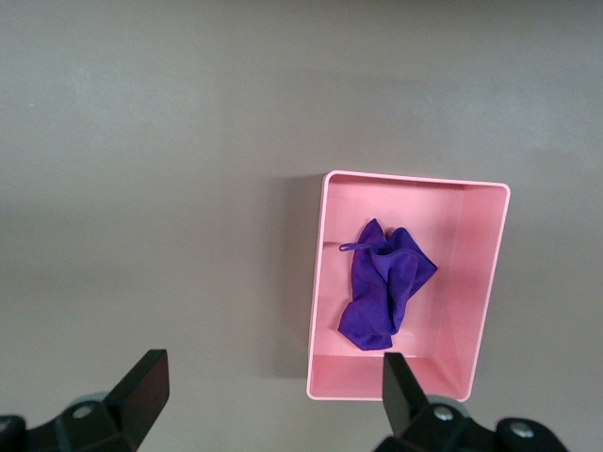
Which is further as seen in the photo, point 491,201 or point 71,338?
point 71,338

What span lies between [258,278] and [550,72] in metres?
0.54

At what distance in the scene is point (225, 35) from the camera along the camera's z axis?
1.629ft

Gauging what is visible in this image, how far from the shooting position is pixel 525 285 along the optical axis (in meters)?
0.61

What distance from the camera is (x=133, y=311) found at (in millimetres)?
569

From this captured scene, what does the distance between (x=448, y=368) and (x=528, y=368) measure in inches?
6.97

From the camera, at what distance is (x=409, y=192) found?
0.56 m

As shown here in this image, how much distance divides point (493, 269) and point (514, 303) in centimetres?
16.5

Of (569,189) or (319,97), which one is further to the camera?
(569,189)

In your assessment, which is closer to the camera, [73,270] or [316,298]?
[316,298]

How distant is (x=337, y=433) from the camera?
2.111ft

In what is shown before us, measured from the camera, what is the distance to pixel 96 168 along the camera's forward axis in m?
0.52

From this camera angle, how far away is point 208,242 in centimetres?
55.4

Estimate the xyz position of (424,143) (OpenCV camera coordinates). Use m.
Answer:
(0.181, -0.126, 0.547)

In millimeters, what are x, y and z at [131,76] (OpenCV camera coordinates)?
(-238, -208, 499)

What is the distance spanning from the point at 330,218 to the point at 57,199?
40.2 centimetres

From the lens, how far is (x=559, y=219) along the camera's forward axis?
0.59 m
